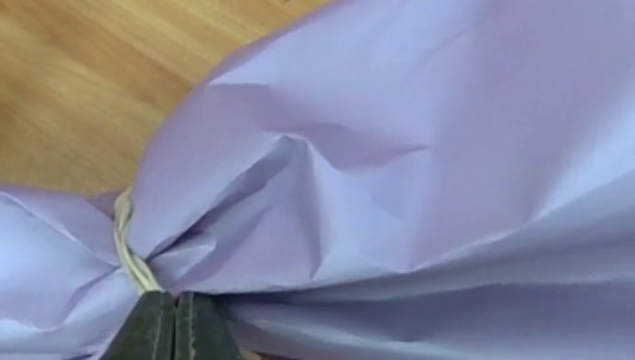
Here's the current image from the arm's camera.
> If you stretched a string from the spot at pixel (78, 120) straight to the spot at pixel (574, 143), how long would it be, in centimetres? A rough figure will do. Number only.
16
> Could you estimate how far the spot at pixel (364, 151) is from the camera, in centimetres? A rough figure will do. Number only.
14
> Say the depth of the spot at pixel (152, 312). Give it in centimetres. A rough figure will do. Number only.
13
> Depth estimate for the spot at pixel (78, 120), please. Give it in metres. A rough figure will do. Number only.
0.24
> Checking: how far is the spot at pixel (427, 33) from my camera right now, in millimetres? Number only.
147
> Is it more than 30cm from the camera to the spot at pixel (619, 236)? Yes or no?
no
